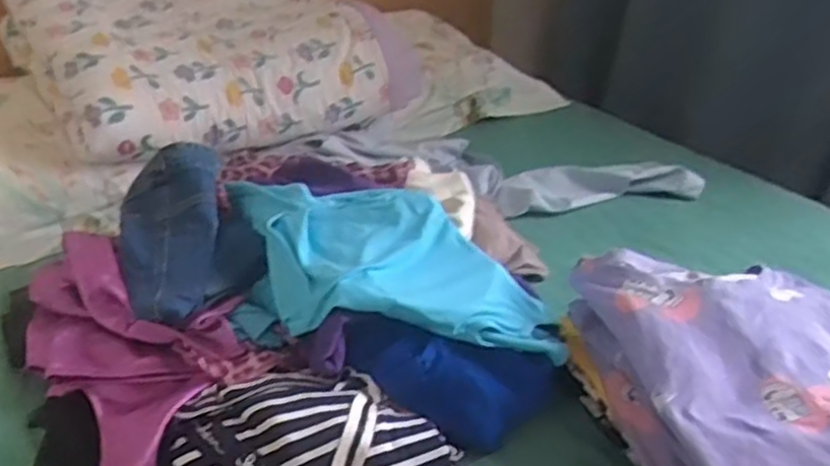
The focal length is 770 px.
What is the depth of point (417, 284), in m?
0.78
